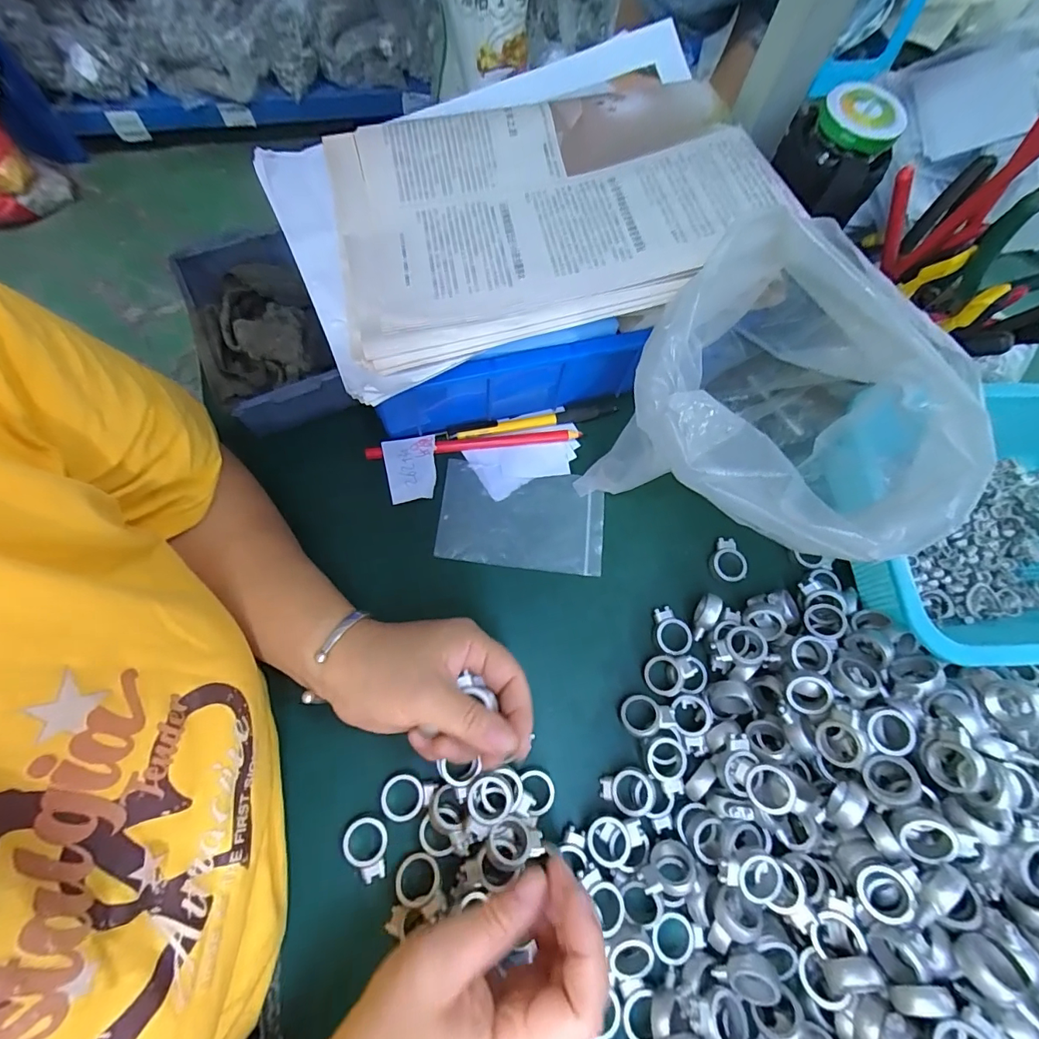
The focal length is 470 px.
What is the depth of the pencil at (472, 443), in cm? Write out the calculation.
Opposite edges: (365, 453), (579, 434)
Real size across the view: about 17.0 cm
Apparent size = sqrt((579 - 365)^2 + (453 - 434)^2) = 215 px
Depth = focal length * real size / apparent size = 470 * 17.0 / 215 = 37.2 cm
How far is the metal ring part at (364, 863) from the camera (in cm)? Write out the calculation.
Opposite edges: (367, 815), (367, 885)
Real size across the view: about 4.1 cm
Apparent size = 885 - 815 = 70 px
Depth = focal length * real size / apparent size = 470 * 4.1 / 70 = 27.5 cm
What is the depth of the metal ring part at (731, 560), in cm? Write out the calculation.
Opposite edges: (728, 538), (728, 583)
Real size across the view: about 3.4 cm
Apparent size = 583 - 538 = 45 px
Depth = focal length * real size / apparent size = 470 * 3.4 / 45 = 35.5 cm
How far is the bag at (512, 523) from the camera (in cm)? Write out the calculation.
Opposite edges: (440, 509), (603, 531)
Real size across the view: about 12.6 cm
Apparent size = sqrt((603 - 440)^2 + (531 - 509)^2) = 164 px
Depth = focal length * real size / apparent size = 470 * 12.6 / 164 = 36.1 cm
